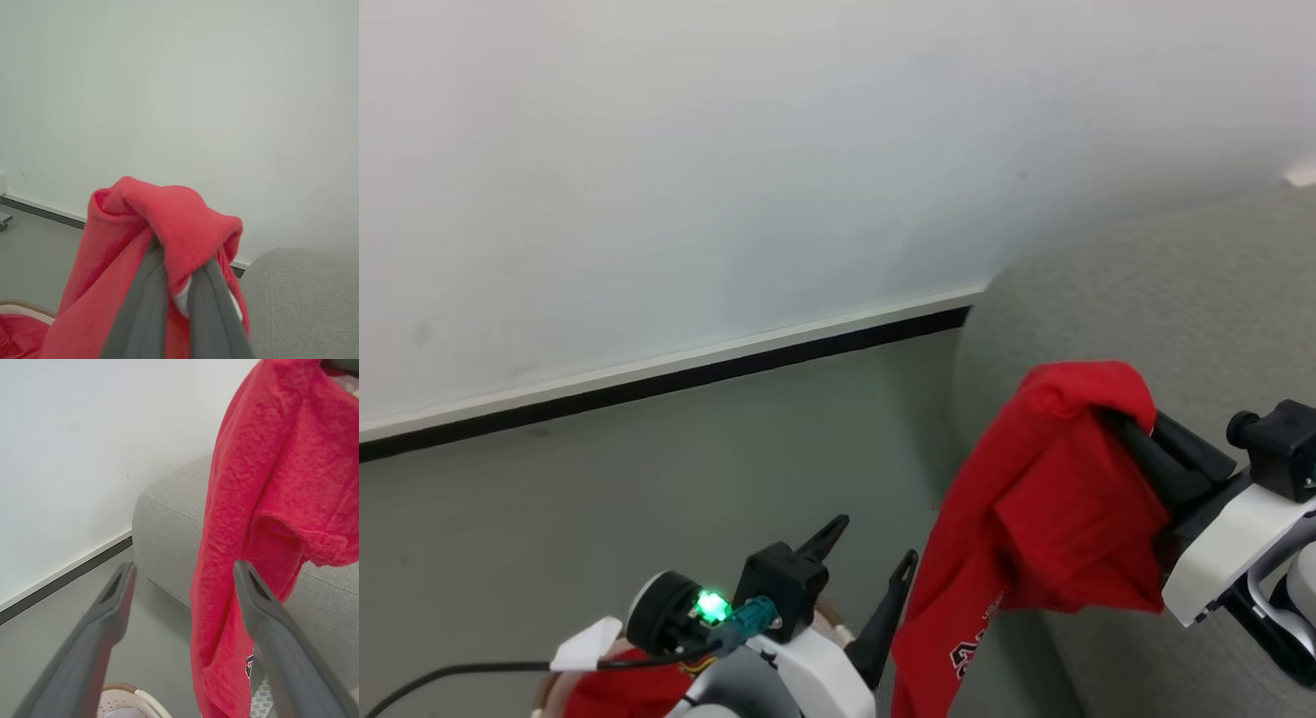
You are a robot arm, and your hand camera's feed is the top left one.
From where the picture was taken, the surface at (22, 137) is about 89.1 cm away.
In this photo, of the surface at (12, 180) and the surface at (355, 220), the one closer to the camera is the surface at (355, 220).
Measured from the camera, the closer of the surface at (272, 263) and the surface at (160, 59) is the surface at (272, 263).
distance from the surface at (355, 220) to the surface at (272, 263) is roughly 35.9 cm
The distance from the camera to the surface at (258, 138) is 63.9 cm.
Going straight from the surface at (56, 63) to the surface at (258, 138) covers 61.9 cm.
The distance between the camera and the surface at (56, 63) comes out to 74.1 cm.
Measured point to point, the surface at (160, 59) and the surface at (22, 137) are 59.1 cm apart.
